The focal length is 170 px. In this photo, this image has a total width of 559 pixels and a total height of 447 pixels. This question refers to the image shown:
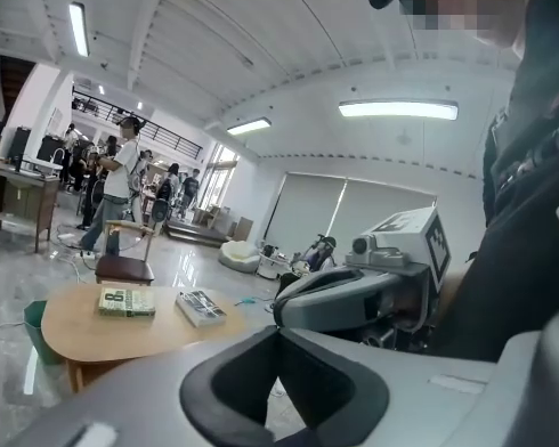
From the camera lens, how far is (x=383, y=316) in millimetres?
130

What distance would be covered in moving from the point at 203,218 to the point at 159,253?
295.6 cm

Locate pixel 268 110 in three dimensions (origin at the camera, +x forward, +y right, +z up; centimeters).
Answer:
(283.0, -18.1, 203.0)

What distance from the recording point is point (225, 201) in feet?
19.221

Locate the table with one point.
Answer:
(92,338)

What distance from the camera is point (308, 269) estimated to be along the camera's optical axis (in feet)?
7.389

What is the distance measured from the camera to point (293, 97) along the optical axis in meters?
2.314

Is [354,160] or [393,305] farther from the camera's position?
[354,160]

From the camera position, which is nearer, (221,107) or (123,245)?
(123,245)

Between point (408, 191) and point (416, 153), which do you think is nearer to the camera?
point (416, 153)

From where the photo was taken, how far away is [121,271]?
875mm

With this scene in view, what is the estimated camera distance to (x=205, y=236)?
168.18 inches

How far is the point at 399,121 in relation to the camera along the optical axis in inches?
74.70

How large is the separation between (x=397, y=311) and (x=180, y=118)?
4843mm

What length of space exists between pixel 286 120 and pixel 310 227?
2.282 metres

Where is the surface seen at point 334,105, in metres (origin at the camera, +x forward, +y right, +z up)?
(2.185, 0.778, 1.689)

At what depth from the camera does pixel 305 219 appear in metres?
4.082

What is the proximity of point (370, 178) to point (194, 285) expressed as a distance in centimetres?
360.4
